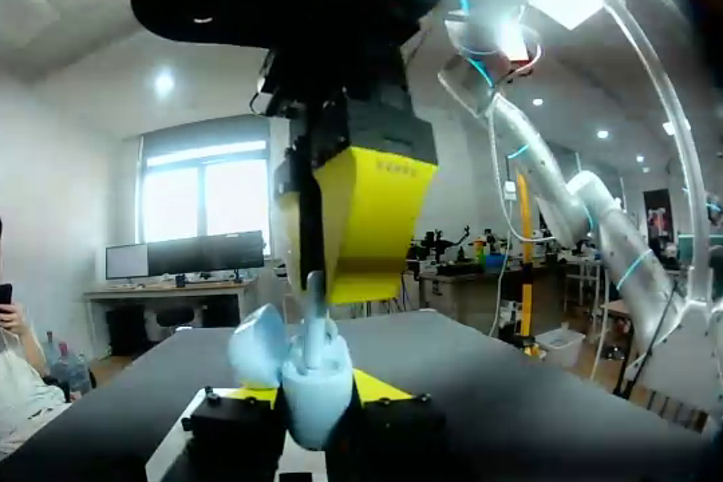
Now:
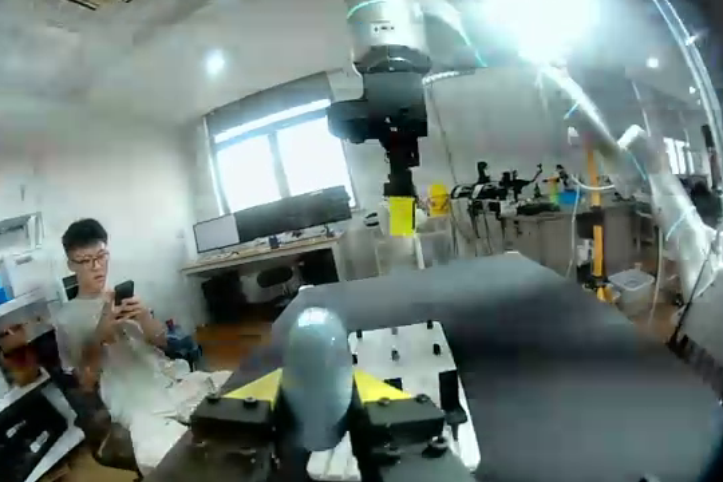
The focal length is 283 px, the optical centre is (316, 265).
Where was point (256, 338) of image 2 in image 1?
hidden
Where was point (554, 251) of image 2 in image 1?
[475, 313]
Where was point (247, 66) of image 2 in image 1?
[193, 91]
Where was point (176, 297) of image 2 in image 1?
[77, 321]
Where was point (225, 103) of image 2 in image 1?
[165, 126]
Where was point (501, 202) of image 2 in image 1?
[421, 262]
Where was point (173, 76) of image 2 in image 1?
[122, 86]
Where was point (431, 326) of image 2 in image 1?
hidden
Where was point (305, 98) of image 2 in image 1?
[240, 137]
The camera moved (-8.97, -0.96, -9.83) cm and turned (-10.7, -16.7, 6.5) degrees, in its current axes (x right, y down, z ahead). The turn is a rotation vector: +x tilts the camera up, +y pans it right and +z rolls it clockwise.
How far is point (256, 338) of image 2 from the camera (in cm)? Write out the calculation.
Match in image 1: hidden, so can't triangulate
Depth: about 231.2 cm
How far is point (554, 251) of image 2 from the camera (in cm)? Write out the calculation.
Match in image 1: (475, 313)
Lens distortion: too large to triangulate
Depth: about 119.4 cm
